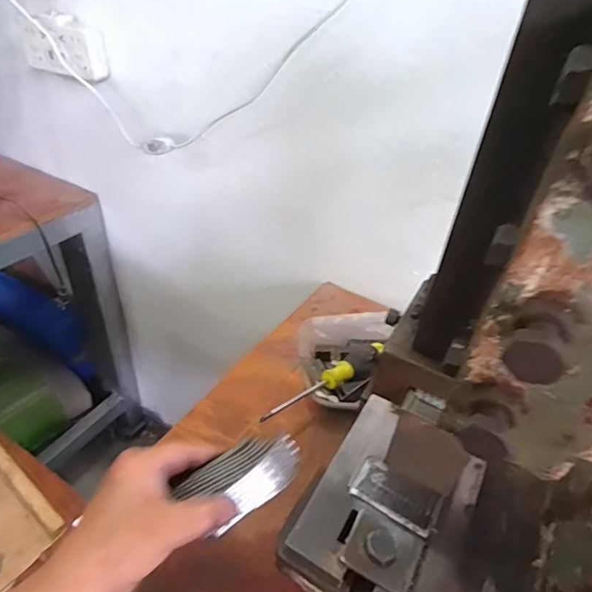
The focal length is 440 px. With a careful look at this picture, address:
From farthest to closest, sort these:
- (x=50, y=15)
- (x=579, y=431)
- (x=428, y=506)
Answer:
1. (x=50, y=15)
2. (x=428, y=506)
3. (x=579, y=431)

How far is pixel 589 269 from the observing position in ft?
0.440

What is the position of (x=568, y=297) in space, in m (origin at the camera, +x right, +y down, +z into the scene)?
(0.088, 0.000, 0.141)

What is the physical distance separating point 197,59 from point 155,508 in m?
0.612

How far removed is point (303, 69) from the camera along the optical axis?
519 mm

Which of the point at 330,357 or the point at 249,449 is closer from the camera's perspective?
the point at 249,449

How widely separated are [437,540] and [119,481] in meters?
0.211

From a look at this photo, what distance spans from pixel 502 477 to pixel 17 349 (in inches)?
44.06

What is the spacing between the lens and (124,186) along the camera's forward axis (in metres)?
0.841

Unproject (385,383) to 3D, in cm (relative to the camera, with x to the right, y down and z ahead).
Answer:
(5.5, 5.3, 26.8)

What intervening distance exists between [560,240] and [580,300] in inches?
0.83

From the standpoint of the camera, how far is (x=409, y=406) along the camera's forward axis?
0.253 m

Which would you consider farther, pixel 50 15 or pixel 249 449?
pixel 50 15

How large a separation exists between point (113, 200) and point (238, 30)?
1.397 feet

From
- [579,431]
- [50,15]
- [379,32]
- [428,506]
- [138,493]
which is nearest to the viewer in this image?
[579,431]

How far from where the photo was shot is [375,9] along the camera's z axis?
18.54 inches

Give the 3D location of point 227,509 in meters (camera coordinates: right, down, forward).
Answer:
(-0.043, 0.135, 0.281)

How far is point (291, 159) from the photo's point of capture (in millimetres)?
662

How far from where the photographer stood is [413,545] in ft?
0.962

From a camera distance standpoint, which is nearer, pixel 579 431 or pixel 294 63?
pixel 579 431

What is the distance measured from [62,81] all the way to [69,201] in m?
0.278

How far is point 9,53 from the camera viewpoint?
32.42 inches

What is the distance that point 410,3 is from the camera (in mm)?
475
